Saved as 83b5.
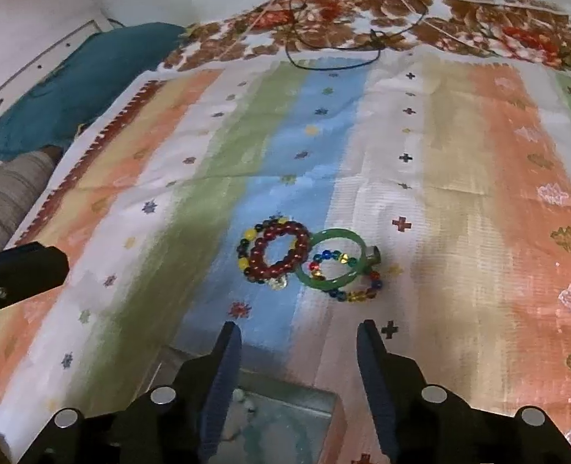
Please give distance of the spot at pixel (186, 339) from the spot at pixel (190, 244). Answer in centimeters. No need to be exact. 12
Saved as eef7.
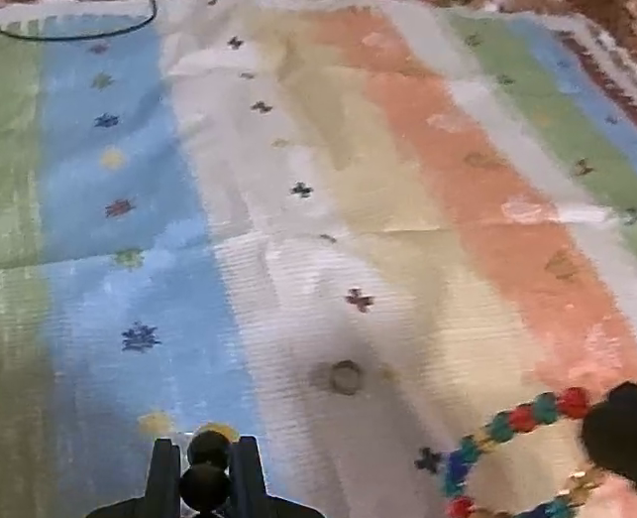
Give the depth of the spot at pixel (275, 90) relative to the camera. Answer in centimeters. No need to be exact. 56
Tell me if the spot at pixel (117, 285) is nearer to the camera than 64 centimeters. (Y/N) Y
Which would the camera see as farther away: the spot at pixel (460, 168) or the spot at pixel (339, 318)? spot at pixel (460, 168)
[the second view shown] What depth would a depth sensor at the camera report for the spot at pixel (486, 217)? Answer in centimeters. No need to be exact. 48
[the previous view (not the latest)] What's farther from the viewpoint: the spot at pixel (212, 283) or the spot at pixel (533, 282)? spot at pixel (212, 283)
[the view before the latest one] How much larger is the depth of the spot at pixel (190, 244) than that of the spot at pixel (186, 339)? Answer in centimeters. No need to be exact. 8
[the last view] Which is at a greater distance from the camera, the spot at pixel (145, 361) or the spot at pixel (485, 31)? spot at pixel (485, 31)
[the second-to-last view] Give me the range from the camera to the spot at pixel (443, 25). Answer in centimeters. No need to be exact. 62
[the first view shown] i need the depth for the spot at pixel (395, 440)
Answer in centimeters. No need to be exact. 6
